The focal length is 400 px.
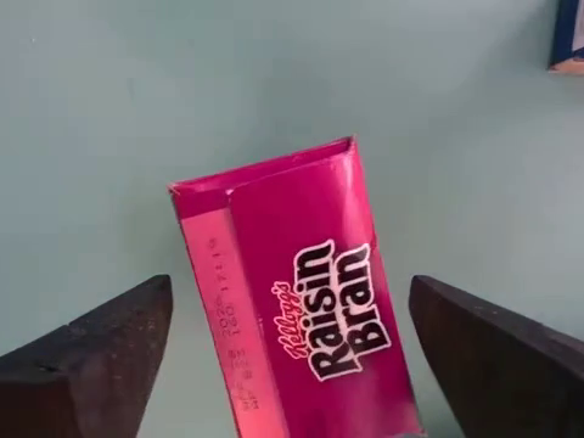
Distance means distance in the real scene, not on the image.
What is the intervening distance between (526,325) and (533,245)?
0.546 ft

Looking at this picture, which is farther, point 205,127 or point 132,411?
point 205,127

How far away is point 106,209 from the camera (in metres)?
0.205

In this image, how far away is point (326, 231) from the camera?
0.084 m

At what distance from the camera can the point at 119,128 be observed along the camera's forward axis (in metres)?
0.201

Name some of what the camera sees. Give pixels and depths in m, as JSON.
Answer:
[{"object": "pink Raisin Bran box", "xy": [296, 305], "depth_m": 0.085}]

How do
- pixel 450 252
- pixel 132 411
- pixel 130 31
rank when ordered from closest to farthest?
pixel 132 411 < pixel 130 31 < pixel 450 252

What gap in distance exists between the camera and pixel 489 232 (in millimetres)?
219

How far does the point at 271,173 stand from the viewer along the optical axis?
82 mm

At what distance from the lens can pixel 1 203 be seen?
204 mm

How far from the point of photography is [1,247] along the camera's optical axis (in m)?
0.206

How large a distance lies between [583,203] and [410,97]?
108 mm

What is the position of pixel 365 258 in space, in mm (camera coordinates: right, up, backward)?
(15, -8, -86)

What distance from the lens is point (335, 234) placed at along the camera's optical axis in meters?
0.084

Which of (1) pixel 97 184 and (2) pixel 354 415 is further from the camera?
(1) pixel 97 184

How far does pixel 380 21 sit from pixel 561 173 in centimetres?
12.4

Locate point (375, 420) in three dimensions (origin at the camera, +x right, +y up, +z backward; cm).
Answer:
(1.9, -4.5, -9.0)

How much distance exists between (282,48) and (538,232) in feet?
0.547
